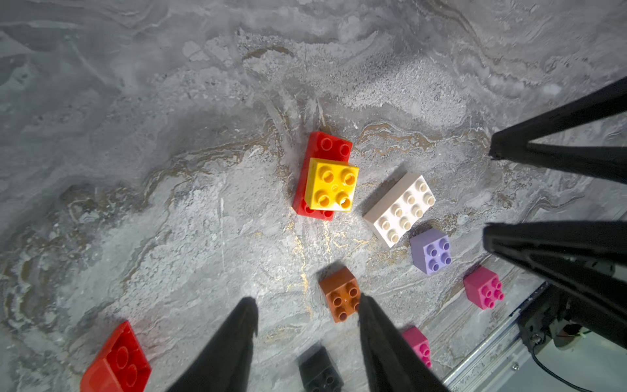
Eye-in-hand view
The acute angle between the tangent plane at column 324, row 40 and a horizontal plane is 0 deg.
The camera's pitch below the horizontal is 68 deg.
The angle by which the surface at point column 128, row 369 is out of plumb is 4 deg.
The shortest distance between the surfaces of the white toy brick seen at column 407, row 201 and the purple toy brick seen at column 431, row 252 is 30 millimetres.
